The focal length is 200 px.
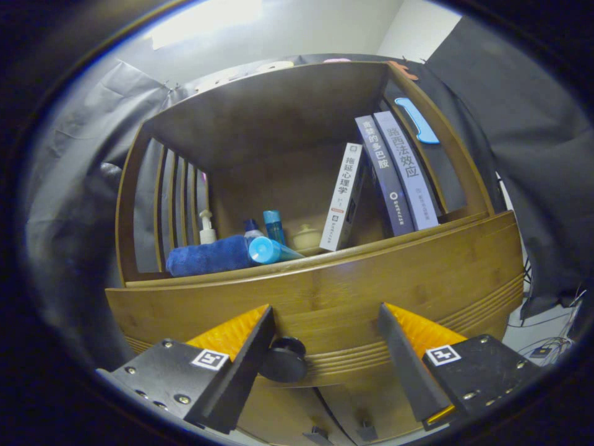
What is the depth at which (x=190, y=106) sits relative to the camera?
31.2 centimetres

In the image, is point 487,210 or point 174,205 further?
point 174,205

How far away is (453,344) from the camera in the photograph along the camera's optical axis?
0.056 m

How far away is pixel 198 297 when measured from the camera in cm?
18.2

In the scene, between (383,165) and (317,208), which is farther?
(317,208)

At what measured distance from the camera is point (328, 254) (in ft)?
0.604

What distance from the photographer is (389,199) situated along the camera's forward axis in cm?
29.7

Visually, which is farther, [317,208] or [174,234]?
[317,208]

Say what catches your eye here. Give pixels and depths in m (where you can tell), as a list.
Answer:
- small pale lidded jar (305, 238): 0.439 m
- white pump bottle (207, 228): 0.502 m
- wooden cabinet (471, 248): 0.152 m
- taller blue bottle (274, 226): 0.480 m
- light blue bottle (270, 251): 0.213 m
- round dark knob (283, 360)

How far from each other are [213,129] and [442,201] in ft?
1.707

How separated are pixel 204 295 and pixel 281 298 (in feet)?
0.273

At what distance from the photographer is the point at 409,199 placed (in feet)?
0.865

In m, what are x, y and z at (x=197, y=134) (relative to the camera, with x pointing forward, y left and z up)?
(0.412, 0.256, 0.250)

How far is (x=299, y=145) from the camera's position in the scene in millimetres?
579

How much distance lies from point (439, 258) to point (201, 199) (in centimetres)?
60.1

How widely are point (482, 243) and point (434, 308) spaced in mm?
99

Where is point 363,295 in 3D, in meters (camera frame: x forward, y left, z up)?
(0.161, -0.057, -0.073)

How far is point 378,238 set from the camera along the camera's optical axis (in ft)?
1.667
